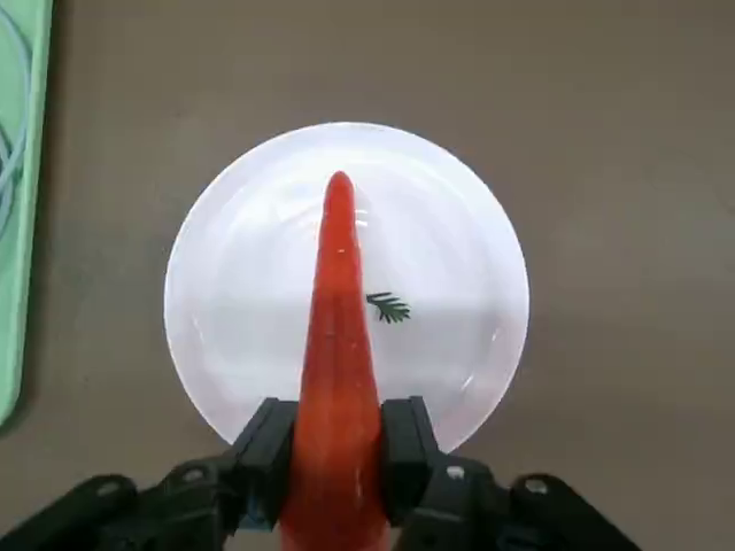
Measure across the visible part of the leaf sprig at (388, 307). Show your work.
Real size ≈ 1.7 cm
Opposite edges: (386, 291), (390, 322)
Size in pixels = sqrt((390 - 386)^2 + (322 - 291)^2) = 31 px
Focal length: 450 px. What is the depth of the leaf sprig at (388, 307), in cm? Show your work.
Depth = focal length * real size / size in pixels = 450 * 1.7 / 31 = 24.7 cm
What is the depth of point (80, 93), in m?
0.226
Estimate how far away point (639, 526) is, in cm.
25.5
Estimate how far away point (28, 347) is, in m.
0.228
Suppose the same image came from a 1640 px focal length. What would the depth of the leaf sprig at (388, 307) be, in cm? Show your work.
Depth = focal length * real size / size in pixels = 1640 * 1.7 / 31 = 89.9 cm
